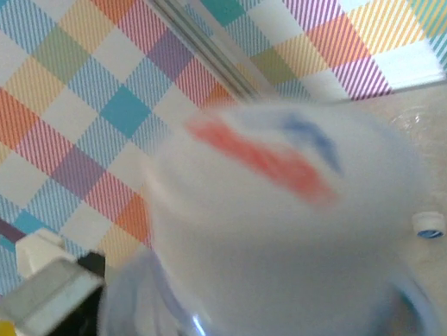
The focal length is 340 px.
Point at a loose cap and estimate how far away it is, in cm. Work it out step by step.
Position in the image: (429, 226)
Edges: (429, 211), (429, 238)
Size in pixels = 238 - 211 = 27 px
True size ≈ 3.1 cm
Distance = focal length · true size / size in pixels = 340 · 3.1 / 27 = 39.0 cm
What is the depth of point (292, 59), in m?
0.69
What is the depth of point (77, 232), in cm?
76.1
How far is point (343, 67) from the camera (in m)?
0.62
